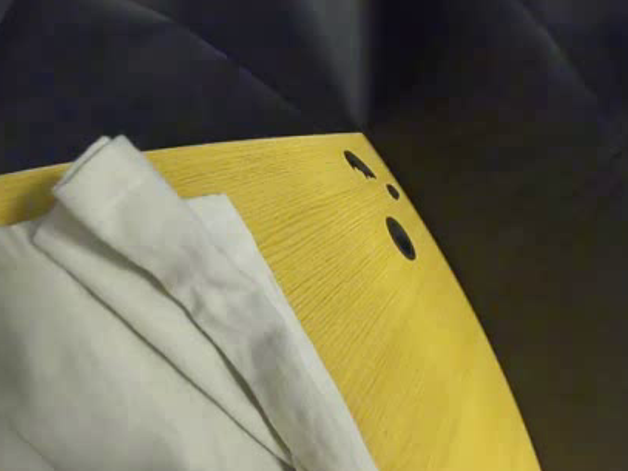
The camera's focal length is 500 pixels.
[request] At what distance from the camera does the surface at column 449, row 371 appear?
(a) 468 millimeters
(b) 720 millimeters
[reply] (a) 468 millimeters
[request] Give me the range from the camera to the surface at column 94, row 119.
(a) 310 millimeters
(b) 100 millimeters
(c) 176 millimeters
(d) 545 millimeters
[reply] (d) 545 millimeters
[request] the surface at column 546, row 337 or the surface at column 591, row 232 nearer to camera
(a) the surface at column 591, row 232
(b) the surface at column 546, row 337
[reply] (a) the surface at column 591, row 232
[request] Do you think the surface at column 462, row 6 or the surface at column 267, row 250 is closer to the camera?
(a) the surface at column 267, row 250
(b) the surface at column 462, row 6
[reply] (a) the surface at column 267, row 250
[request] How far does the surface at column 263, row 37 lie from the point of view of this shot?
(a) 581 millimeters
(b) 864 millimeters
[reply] (a) 581 millimeters
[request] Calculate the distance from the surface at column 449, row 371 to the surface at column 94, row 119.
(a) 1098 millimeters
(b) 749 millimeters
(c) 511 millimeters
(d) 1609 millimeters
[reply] (c) 511 millimeters
